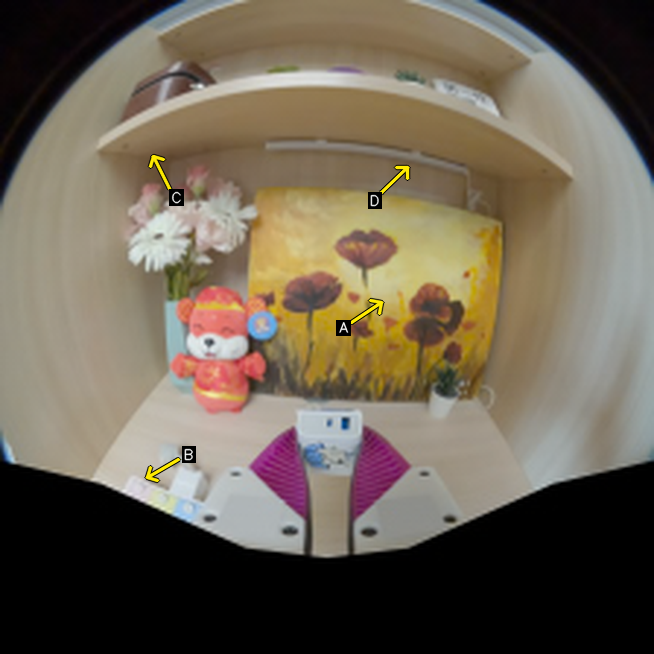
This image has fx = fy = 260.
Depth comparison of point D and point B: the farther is point D.
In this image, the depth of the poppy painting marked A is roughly 50 cm.
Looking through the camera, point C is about 37 cm away.
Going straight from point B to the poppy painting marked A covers 56 cm.
